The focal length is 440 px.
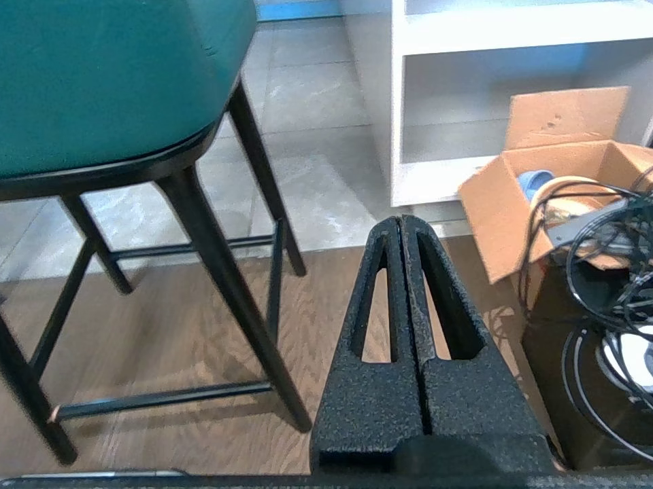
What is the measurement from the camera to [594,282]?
0.60 m

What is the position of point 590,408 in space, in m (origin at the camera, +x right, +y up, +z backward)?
(0.333, -0.208, -0.523)

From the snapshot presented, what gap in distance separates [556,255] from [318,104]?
3.981 feet

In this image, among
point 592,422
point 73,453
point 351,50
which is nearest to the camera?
point 592,422

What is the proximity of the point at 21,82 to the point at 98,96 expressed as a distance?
1.83 inches

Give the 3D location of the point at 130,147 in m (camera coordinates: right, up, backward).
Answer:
(-0.166, 0.083, -0.389)

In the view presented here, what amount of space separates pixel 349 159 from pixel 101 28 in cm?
110.2

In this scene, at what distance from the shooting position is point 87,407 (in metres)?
0.71

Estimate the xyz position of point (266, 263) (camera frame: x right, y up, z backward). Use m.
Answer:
(-0.142, -0.046, -1.092)

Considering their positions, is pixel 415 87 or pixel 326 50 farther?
pixel 326 50

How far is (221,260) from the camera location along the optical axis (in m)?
0.54

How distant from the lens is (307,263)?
3.526ft

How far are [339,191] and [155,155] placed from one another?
0.89 m

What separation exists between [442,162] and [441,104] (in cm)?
24.1

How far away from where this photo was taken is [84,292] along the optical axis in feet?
3.54

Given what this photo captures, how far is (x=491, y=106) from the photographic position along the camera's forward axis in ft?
4.04

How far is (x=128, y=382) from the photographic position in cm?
88.9

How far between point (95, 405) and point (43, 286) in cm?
52.9

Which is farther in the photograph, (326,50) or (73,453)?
(326,50)

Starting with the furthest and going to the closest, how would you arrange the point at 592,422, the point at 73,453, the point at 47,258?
the point at 47,258
the point at 73,453
the point at 592,422

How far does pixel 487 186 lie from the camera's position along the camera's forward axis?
912 mm

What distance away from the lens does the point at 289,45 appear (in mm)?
2176

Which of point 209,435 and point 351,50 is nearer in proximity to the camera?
point 209,435
